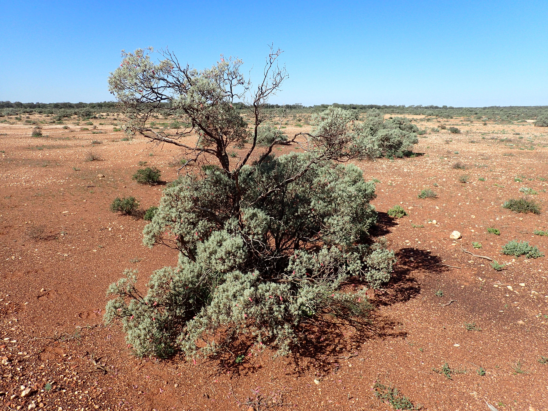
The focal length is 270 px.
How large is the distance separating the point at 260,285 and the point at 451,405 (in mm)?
3444

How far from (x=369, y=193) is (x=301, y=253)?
5248 mm

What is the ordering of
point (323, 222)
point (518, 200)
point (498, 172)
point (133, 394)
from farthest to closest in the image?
1. point (498, 172)
2. point (518, 200)
3. point (323, 222)
4. point (133, 394)

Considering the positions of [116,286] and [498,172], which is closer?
[116,286]

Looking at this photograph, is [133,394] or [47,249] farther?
[47,249]

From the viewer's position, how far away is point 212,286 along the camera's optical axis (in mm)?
5336

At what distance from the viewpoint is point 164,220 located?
6031mm

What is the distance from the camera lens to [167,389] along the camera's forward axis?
451cm

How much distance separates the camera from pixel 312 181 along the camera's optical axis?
6777 millimetres

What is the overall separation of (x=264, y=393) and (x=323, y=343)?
153 centimetres

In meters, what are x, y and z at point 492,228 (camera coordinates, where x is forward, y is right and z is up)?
(9.53, 7.62, -0.81)

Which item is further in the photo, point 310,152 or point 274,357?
point 310,152

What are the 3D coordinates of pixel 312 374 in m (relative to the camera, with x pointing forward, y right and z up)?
(4.83, 0.69, -2.99)

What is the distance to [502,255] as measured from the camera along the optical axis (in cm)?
812

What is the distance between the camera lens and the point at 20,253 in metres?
7.88

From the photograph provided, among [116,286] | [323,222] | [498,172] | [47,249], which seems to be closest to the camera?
[116,286]

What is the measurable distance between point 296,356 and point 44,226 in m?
9.55

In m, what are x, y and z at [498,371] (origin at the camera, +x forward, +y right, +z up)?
(4.73, 3.90, -2.87)

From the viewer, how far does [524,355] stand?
16.5 feet

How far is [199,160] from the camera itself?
24.3 ft

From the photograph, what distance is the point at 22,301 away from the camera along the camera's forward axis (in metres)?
6.14

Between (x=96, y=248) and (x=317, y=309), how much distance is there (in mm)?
7255

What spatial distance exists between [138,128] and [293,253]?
4600 millimetres
